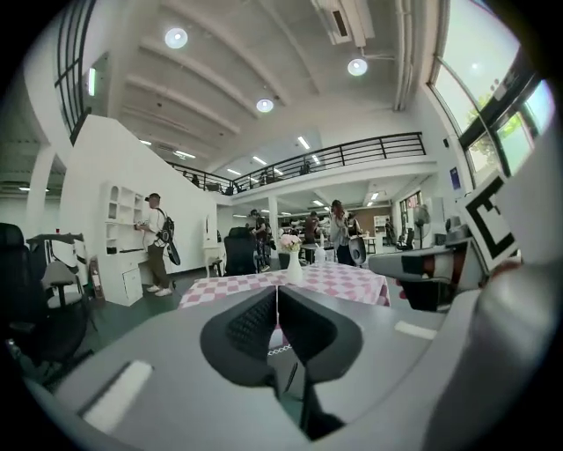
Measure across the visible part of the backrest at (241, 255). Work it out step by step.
True span ≈ 40.7 cm
Edges: (226, 256), (253, 255)
Span in the image = √((253 - 226)² + (256 - 255)²) = 27 px
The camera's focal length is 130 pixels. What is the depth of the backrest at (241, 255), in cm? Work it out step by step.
Distance from the camera = focal length · true span / span in the image = 130 · 40.7 / 27 = 196.0 cm
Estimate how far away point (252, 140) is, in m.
4.891
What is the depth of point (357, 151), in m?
3.086
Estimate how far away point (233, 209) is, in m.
5.845
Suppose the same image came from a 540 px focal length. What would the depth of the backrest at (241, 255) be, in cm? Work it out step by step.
Distance from the camera = focal length · true span / span in the image = 540 · 40.7 / 27 = 814.0 cm
